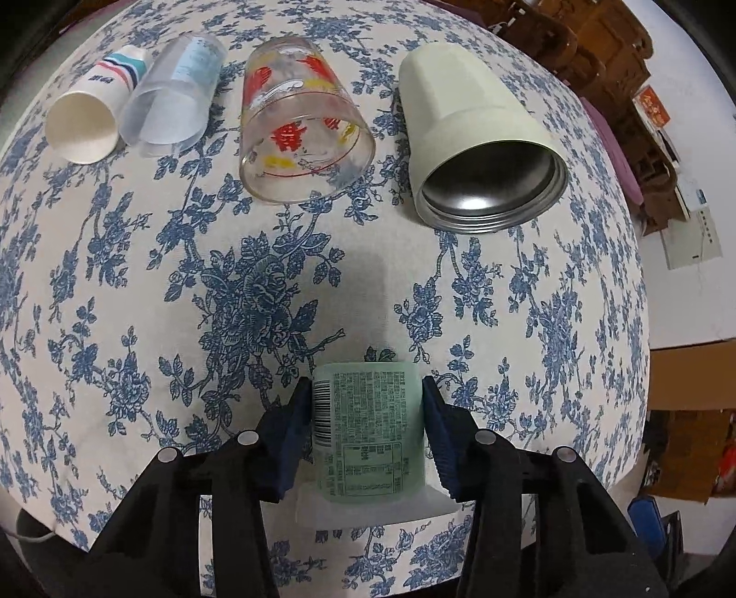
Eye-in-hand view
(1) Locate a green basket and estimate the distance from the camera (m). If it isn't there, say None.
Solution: None
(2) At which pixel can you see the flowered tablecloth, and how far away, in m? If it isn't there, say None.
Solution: <230, 299>, 0.130 m
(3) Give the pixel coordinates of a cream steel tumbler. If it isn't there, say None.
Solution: <474, 134>
